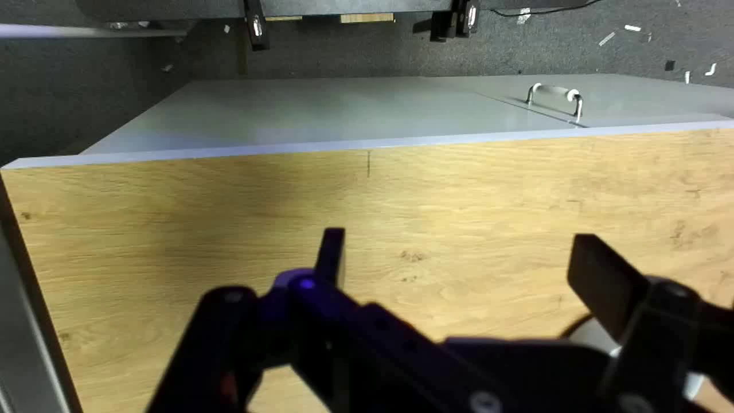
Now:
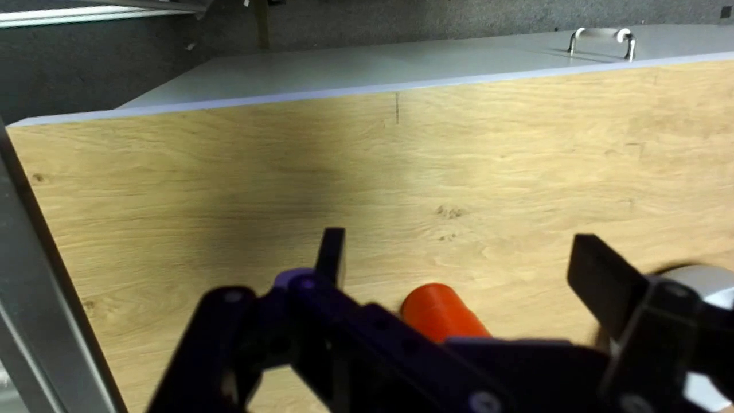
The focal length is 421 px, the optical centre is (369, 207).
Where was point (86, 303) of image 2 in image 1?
[61, 335]
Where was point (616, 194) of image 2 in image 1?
[559, 243]
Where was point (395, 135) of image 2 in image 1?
[365, 187]
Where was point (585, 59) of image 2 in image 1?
[540, 113]
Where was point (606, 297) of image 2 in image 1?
on the gripper
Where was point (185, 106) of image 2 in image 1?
[173, 155]
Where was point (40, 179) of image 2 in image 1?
[28, 217]
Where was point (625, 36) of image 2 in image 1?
[574, 96]
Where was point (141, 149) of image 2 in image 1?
[129, 193]
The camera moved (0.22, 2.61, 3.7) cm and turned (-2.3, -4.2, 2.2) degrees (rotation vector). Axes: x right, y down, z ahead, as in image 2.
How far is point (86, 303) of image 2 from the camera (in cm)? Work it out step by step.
In image 1: (61, 335)
Lens distortion: small
Corrected for the turn = (61, 335) rotated by (2.3, 4.2, -2.2) degrees = (114, 322)
Shift in x = 114 - 86 = 28 px
Pixels from centre = 114 - 369 = -255 px
Depth = (focal length · move right - pixels from centre · move ahead) / shift = (421 · 0.22 - (-255) · 3.7) / 28 = (92.62 - (-943.5)) / 28 = 1036.12 / 28 = 37.0 cm
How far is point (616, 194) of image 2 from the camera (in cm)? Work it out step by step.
In image 1: (559, 243)
Lens distortion: small
Corrected for the turn = (559, 243) rotated by (2.3, 4.2, -2.2) degrees = (598, 219)
Shift in y = 219 - 194 = 25 px
Pixels from centre = 219 - 207 = 12 px
Depth = (focal length · move down - pixels from centre · move ahead) / shift = (421 · 2.61 - 12 · 3.7) / 25 = (1098.81 - 44.4) / 25 = 1054.41 / 25 = 42.2 cm
